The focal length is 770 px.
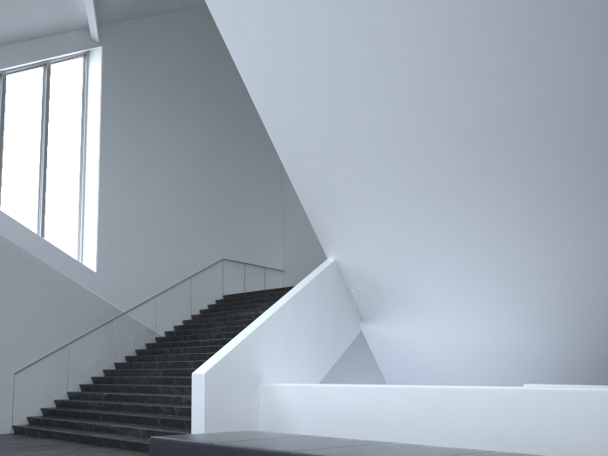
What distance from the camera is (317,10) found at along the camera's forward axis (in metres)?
11.4

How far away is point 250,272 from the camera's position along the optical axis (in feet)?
80.0

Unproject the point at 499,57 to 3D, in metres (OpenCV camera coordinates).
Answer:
(2.44, -2.13, 9.99)

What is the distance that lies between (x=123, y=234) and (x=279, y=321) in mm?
7191

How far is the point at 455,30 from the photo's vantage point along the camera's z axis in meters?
10.1

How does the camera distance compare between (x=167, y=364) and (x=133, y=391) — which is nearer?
(x=133, y=391)

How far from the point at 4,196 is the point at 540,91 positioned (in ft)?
40.0

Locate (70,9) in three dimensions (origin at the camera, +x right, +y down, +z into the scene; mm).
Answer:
(-5420, -5077, 17777)

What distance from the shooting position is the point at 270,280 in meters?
25.3

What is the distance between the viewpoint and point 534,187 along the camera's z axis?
1137cm

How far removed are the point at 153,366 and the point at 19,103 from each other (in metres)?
6.96

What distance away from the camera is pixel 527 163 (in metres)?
11.1

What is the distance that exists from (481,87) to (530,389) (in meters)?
3.98

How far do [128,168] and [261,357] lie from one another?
8.76 m

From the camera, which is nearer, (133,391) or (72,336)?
(133,391)

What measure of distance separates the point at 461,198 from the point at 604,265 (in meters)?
2.32

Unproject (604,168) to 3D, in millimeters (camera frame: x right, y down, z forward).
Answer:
(3854, -758, 10308)

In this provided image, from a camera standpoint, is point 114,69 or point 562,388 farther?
point 114,69

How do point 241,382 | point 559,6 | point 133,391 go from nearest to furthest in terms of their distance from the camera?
point 559,6 < point 241,382 < point 133,391

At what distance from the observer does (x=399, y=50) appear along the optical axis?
10946 millimetres

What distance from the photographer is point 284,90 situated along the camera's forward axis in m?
13.3

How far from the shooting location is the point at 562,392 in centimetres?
907

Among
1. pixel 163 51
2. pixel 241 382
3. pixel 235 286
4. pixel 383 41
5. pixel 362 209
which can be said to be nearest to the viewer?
pixel 383 41
